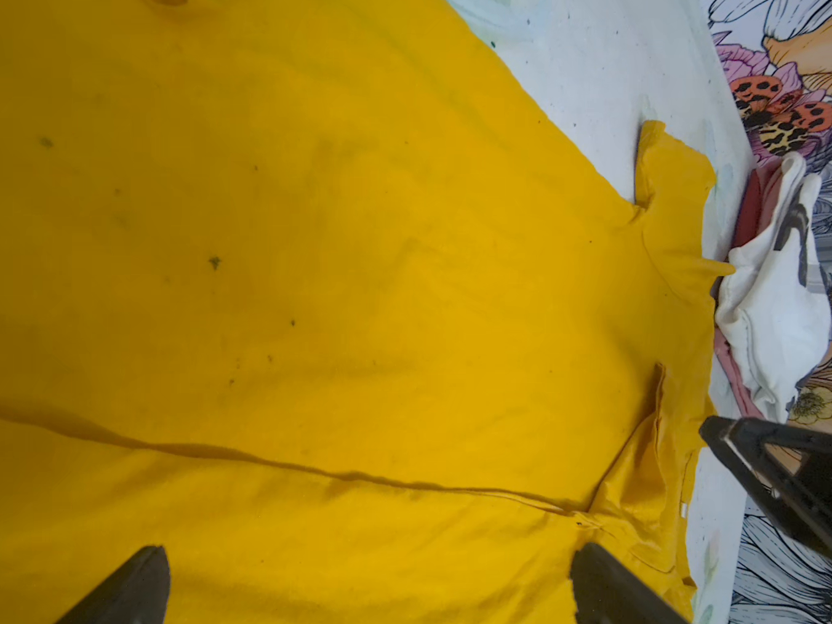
The yellow t-shirt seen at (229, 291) appears at a camera distance of 6 inches.
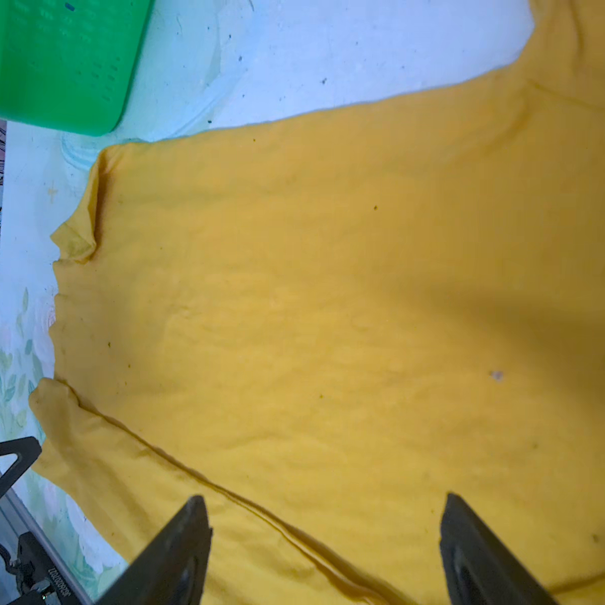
The mustard-yellow t-shirt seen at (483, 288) appears at a camera distance of 6 inches.
